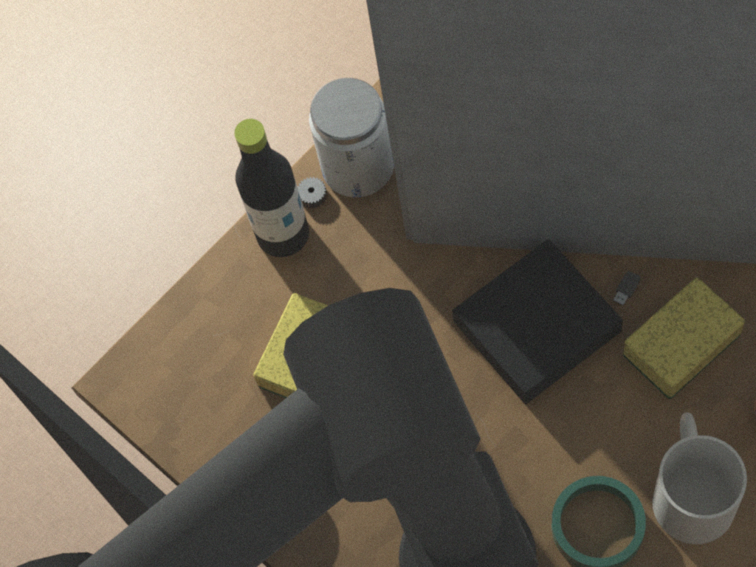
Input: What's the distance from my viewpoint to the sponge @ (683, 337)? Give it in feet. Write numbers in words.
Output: Five feet
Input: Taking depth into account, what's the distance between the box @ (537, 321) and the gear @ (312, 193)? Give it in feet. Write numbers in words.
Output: One foot
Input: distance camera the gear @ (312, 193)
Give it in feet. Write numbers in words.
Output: Six feet
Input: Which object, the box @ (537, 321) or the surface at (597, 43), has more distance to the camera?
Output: The box @ (537, 321)
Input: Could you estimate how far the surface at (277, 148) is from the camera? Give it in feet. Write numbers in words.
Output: Eight feet
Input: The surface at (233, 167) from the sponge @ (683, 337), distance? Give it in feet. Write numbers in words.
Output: Three feet
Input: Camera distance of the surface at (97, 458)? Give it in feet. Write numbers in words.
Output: Five feet
